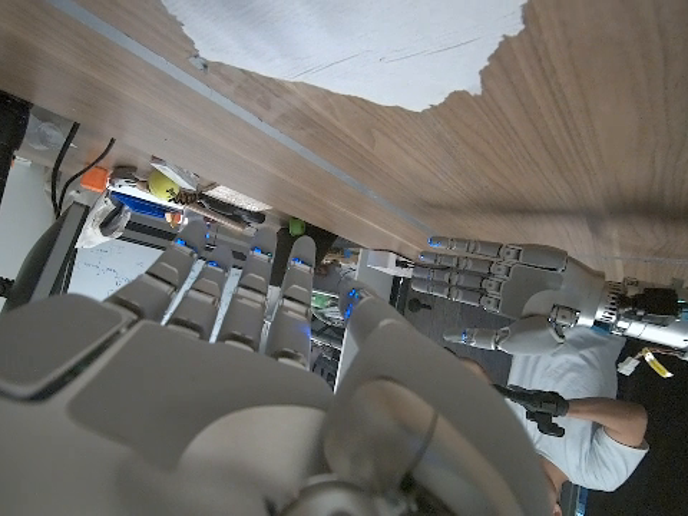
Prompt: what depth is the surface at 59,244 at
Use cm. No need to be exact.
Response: 43 centimeters

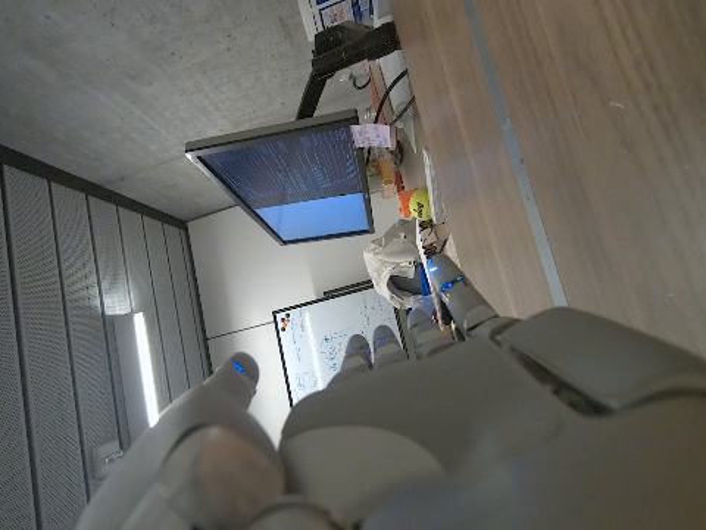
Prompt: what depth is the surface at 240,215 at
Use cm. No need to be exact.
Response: 250 centimeters

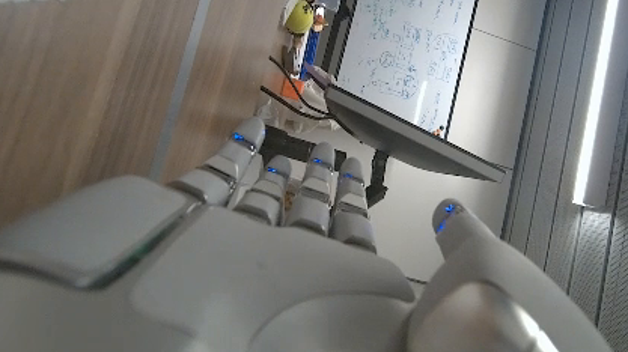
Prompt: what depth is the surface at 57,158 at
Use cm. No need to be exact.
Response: 17 centimeters

